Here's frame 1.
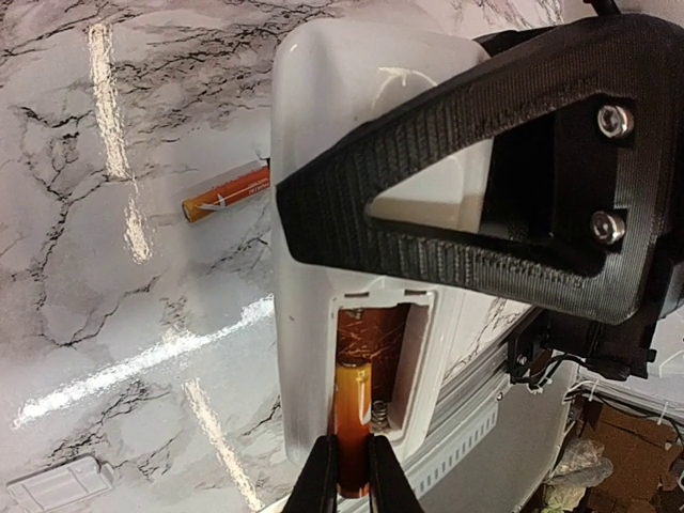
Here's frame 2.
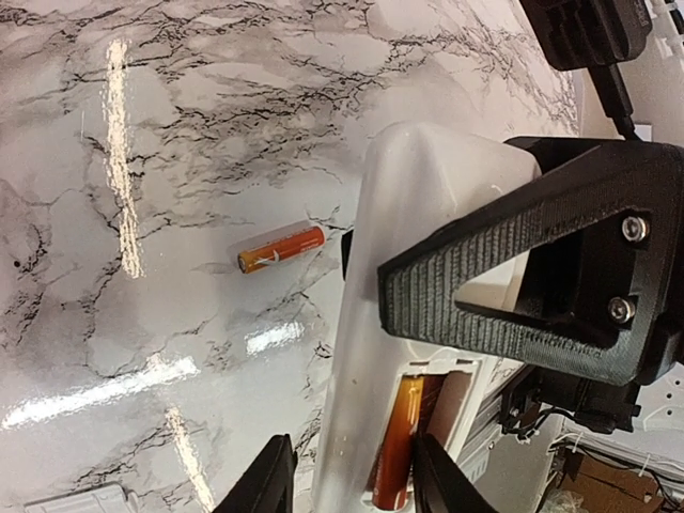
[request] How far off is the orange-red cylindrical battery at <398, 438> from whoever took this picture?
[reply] 3.5 inches
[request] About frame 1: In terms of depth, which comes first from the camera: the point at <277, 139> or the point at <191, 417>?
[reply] the point at <277, 139>
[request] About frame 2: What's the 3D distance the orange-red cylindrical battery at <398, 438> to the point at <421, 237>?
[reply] 2.2 inches
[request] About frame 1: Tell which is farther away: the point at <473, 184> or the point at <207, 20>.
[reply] the point at <207, 20>
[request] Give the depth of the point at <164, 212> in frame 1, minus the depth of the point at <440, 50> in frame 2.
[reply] -3.6 inches
